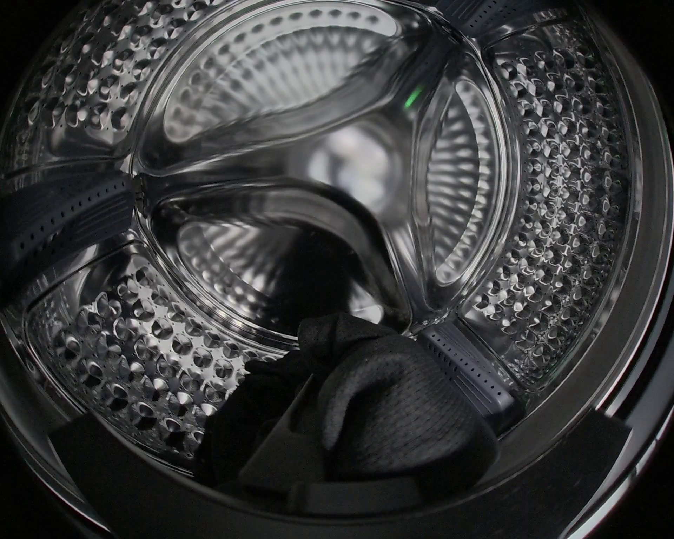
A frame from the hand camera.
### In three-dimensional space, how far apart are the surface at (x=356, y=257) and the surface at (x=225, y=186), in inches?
My estimate is 6.0 inches.

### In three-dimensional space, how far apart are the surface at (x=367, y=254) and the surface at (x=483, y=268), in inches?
My estimate is 7.3 inches.

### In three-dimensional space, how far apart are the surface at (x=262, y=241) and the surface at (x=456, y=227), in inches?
My estimate is 9.5 inches.

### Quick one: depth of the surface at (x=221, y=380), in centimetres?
Depth: 15.1 centimetres.

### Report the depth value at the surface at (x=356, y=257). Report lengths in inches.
That's 7.6 inches.

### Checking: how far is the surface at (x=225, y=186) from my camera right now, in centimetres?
Estimated at 15.1 centimetres.

